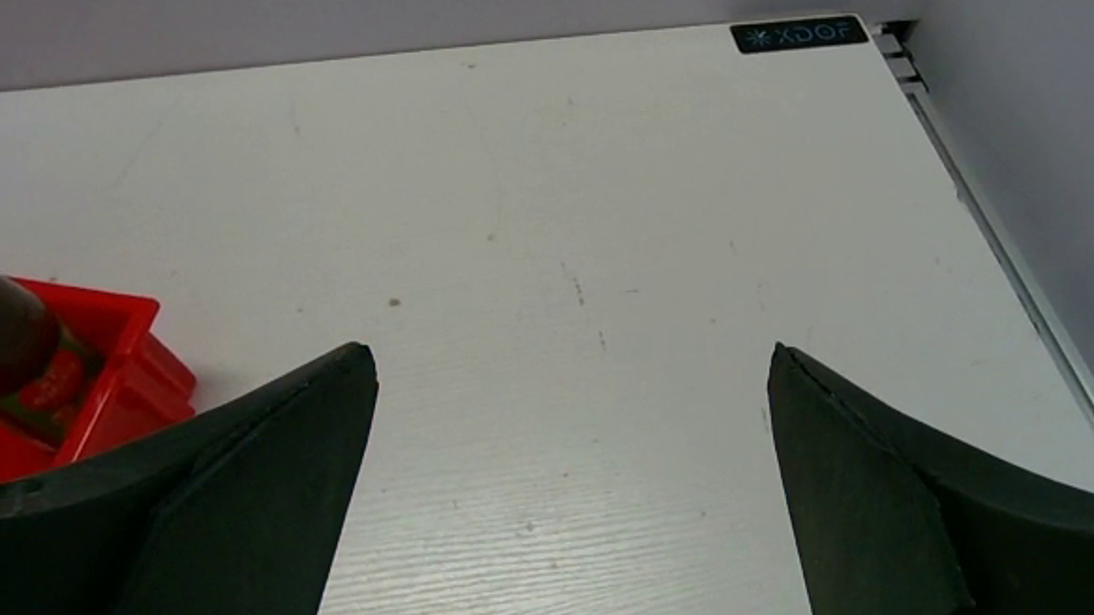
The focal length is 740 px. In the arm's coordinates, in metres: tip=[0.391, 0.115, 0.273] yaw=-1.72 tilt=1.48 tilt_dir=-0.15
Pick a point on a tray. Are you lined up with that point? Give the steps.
Tray: at (111, 370)
Spot straight below the gripper: (575, 603)
Offset right in the picture: about -0.213 m
Offset up in the picture: about 0.080 m
Picture right, in the arm's axes = (cos(yaw), sin(yaw)) = (cos(-1.72), sin(-1.72)) = (-0.149, -0.989)
Picture up, in the arm's axes = (-sin(yaw), cos(yaw)) = (0.989, -0.149)
Move = offset right * picture right + offset up * picture up = -0.213 * (-0.149, -0.989) + 0.080 * (0.989, -0.149) = (0.111, 0.199) m
Goal = tip + move = (0.391, 0.115) + (0.111, 0.199) = (0.502, 0.314) m
Distance to move = sqrt(0.111^2 + 0.199^2) = 0.228 m
Lined up (within 0.02 m)? 0.228 >= 0.02, so no
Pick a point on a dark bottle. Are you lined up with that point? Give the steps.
Dark bottle: at (23, 332)
Spot straight below the gripper: (575, 603)
Offset right in the picture: about -0.240 m
Offset up in the picture: about 0.084 m
Picture right, in the arm's axes = (cos(yaw), sin(yaw)) = (cos(-1.72), sin(-1.72)) = (-0.149, -0.989)
Picture up, in the arm's axes = (-sin(yaw), cos(yaw)) = (0.989, -0.149)
Move = offset right * picture right + offset up * picture up = -0.240 * (-0.149, -0.989) + 0.084 * (0.989, -0.149) = (0.119, 0.225) m
Goal = tip + move = (0.391, 0.115) + (0.119, 0.225) = (0.510, 0.340) m
Distance to move = sqrt(0.119^2 + 0.225^2) = 0.255 m
Lined up (within 0.02 m)? 0.255 >= 0.02, so no
